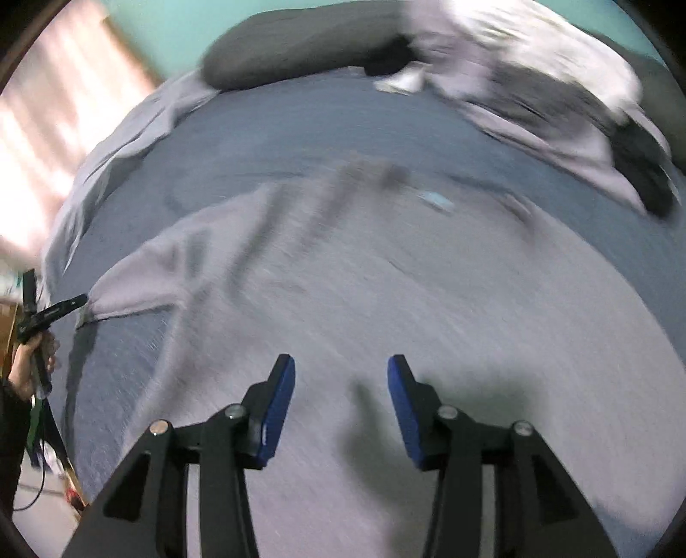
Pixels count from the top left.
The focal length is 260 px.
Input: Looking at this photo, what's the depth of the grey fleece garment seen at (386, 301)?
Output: 0.200 meters
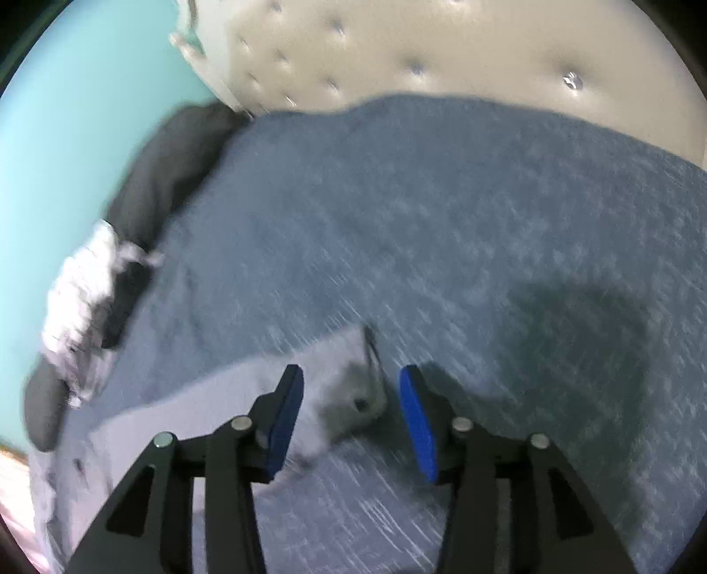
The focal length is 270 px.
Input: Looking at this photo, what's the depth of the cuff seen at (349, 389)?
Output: 0.147 meters
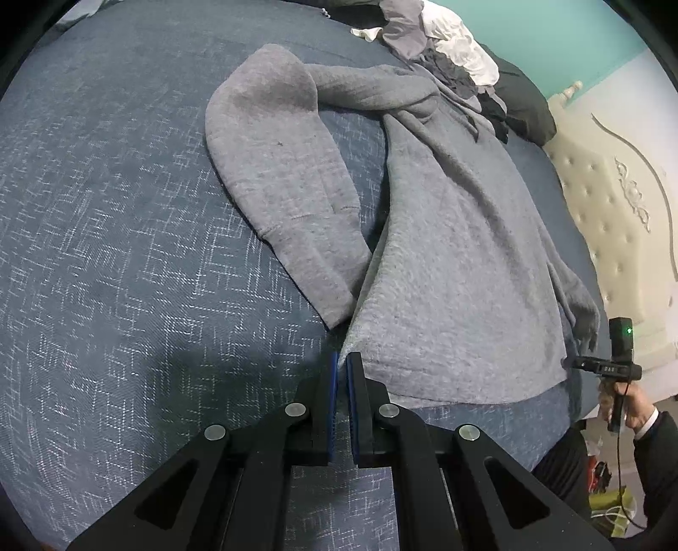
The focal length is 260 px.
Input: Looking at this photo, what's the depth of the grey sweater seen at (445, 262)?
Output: 0.223 meters
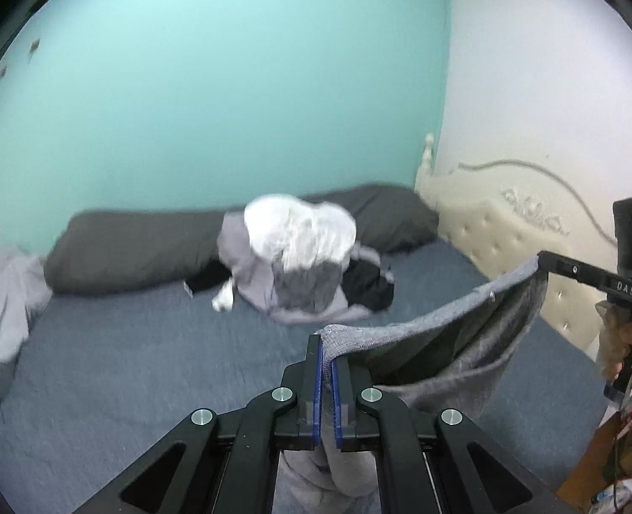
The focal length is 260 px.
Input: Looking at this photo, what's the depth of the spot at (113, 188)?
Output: 0.836 meters
